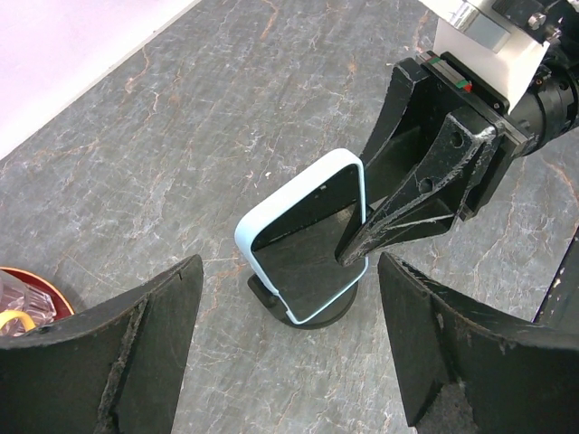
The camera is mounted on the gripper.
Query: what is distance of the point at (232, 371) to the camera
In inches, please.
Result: Roughly 15 in from the viewpoint.
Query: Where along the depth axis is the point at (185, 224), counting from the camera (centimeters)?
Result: 45 cm from the camera.
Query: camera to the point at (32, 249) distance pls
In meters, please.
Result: Approximately 0.46 m.
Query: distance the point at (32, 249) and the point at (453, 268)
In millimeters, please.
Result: Around 525 mm, point to point.
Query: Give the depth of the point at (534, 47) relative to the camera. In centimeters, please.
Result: 15 cm or so.
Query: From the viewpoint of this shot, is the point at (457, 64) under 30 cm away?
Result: yes
